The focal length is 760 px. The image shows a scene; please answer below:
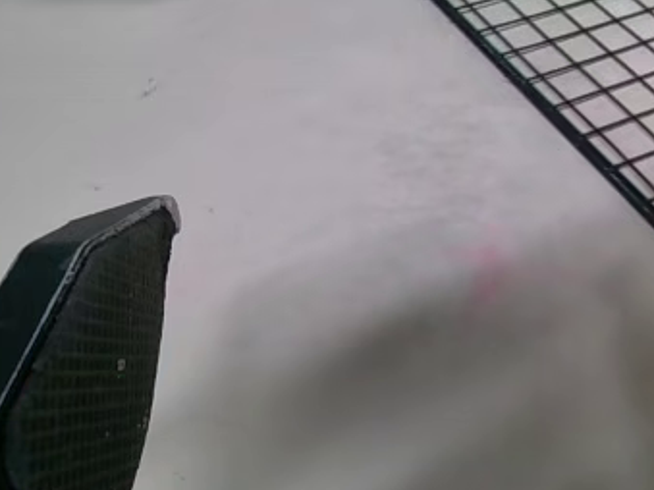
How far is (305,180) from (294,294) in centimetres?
3.3

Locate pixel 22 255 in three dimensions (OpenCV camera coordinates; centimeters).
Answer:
(-3.1, 0.1, 7.8)

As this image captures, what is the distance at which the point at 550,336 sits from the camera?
154 mm

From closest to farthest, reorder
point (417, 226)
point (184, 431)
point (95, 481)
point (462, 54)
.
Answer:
point (95, 481)
point (184, 431)
point (417, 226)
point (462, 54)

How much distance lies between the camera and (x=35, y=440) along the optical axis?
0.066 metres

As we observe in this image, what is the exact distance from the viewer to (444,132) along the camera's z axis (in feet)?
0.636

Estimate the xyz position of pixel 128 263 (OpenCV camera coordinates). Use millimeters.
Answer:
(-22, 2, 87)

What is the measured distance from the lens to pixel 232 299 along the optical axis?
162 millimetres

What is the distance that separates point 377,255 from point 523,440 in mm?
50

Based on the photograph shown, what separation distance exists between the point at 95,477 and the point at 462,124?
14.3cm

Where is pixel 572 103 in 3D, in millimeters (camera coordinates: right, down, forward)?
(66, -38, 199)

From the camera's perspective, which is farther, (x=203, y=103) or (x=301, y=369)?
(x=203, y=103)

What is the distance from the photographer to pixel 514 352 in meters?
0.152

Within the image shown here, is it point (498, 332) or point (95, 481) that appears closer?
point (95, 481)

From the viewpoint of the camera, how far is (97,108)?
20.2 centimetres

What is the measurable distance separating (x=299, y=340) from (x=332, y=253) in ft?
0.076

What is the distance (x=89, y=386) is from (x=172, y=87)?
0.144 metres

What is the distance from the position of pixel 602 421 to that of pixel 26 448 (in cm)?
11.0

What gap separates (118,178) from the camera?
18.6cm

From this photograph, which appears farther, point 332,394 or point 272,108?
point 272,108

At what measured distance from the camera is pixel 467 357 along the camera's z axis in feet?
0.499

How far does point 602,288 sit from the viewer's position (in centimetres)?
16.1

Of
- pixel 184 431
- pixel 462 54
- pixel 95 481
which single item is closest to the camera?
pixel 95 481
